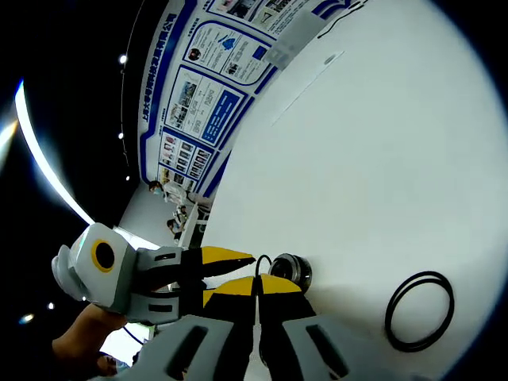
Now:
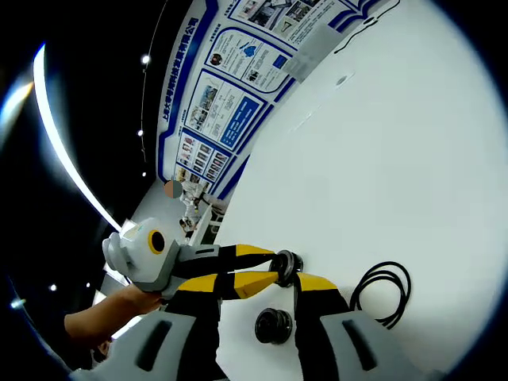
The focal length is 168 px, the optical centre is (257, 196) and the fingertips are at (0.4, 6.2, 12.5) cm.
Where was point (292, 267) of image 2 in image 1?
[300, 274]
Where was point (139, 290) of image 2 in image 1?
[103, 311]
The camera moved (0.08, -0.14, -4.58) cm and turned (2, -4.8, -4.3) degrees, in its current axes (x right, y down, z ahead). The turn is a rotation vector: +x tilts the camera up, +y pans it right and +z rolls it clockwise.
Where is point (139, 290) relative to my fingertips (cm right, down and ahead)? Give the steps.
In image 1: (103, 311)
Lens distortion: too large to triangulate
Estimated depth ≈ 15.2 cm
Right of the camera ≈ -15.3 cm
Down from the camera ≈ 12.2 cm
Offset = (right, down, depth) - fingertips = (-15.3, 12.2, 15.2) - (0.4, 6.2, 12.5) = (-15.7, 6.0, 2.7) cm
Between the fingers? no
